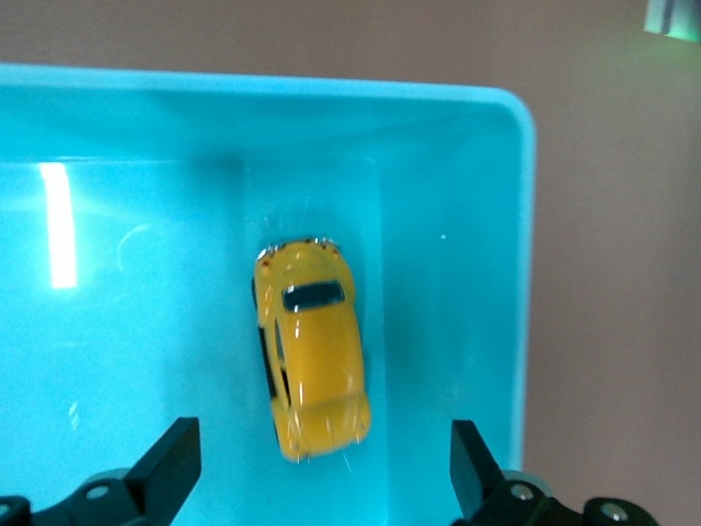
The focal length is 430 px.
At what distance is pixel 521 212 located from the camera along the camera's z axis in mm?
130

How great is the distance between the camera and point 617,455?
0.310 meters

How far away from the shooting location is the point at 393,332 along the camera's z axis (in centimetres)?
22.0

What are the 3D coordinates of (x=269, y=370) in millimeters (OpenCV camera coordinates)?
(-39, 49, 199)

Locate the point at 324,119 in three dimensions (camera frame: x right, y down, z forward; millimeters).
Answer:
(-9, -46, 133)

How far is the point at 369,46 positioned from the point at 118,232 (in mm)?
145

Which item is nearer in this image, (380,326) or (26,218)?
(26,218)

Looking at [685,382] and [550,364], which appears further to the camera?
[685,382]

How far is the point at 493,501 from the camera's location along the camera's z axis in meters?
0.101

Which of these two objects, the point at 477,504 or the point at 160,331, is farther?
the point at 160,331

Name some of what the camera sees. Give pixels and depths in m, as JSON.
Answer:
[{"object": "car", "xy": [311, 349], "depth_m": 0.183}]

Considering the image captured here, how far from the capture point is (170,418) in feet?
0.660

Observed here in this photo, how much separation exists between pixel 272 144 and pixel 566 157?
0.184 meters

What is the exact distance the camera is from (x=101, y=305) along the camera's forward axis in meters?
0.183

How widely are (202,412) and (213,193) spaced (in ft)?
0.347

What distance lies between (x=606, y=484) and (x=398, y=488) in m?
0.184

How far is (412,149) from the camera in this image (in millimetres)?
179

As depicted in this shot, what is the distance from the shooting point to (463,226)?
156mm
